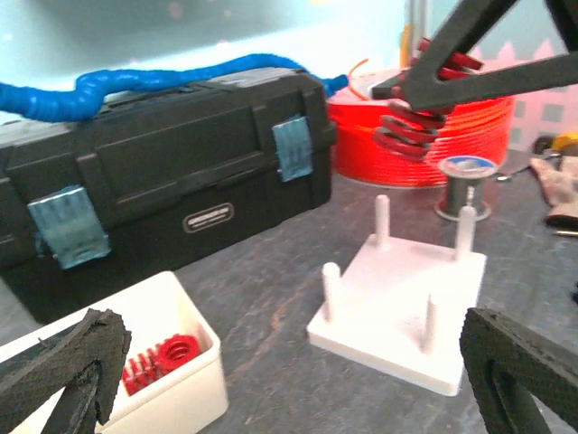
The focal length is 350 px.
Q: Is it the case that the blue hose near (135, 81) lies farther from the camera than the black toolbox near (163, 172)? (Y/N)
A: Y.
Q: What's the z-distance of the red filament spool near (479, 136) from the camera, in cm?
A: 50.3 cm.
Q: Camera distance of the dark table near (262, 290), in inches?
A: 14.8 in.
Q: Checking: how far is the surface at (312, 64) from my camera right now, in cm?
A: 66.7 cm.
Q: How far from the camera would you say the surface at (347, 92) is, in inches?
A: 21.9 in.
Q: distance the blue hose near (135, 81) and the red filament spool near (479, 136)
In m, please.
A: 0.480 m.
